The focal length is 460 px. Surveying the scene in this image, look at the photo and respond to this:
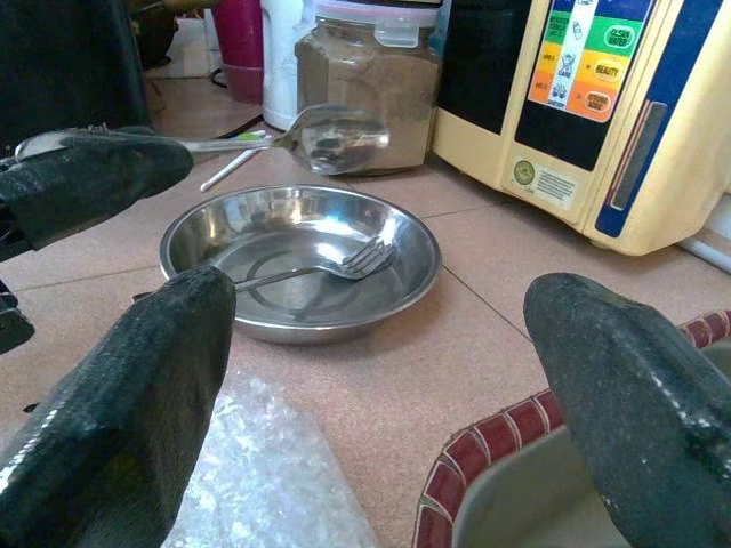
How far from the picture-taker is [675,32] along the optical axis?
0.853ft

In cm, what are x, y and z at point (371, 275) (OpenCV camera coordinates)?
(0.7, 0.5, 30.8)

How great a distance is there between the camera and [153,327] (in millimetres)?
69

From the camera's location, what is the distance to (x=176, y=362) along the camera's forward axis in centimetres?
6.8

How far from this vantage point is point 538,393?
23.7cm

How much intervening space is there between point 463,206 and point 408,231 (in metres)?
0.120

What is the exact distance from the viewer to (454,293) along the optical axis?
302mm

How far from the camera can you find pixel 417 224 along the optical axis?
0.312 meters

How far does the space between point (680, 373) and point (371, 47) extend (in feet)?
1.256

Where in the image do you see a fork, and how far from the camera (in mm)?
[344,265], 315 mm

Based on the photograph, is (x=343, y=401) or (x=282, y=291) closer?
(x=343, y=401)

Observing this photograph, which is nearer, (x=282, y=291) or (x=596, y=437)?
(x=596, y=437)

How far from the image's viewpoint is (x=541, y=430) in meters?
0.226

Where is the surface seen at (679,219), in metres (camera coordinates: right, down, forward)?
(0.221, -0.034, 0.316)

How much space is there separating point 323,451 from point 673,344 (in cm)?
15.6

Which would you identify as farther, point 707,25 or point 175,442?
point 707,25

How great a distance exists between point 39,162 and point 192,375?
12.4 centimetres

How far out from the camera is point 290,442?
189mm
